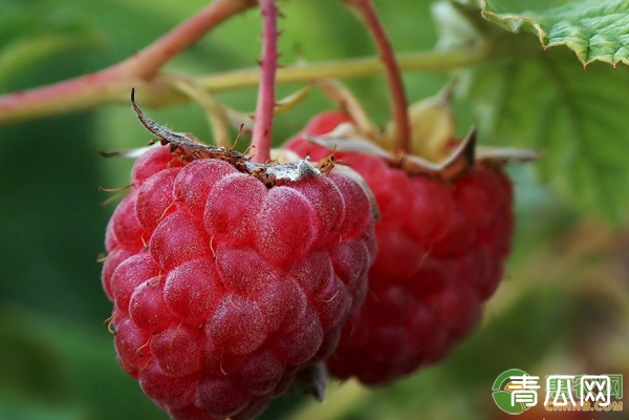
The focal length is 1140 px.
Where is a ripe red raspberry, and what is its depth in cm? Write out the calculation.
Position in the image: (420, 261)
Edge pixels: (402, 375), (433, 180)
Size in the image = √((433 - 402)² + (375 - 180)²) = 197 px
Actual size ≈ 1.6 cm
Distance from the camera = focal length · actual size / size in the image = 1140 · 1.6 / 197 = 9.3 cm
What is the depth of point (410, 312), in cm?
9.5
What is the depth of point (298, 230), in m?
0.078
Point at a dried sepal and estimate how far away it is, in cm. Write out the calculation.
Position in the image: (228, 154)
Edge pixels: (139, 121), (320, 175)
Size in the image = √((320 - 139)² + (175 - 121)²) = 189 px
Actual size ≈ 1.3 cm
Distance from the camera = focal length · actual size / size in the image = 1140 · 1.3 / 189 = 7.8 cm
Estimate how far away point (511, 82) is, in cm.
11.2
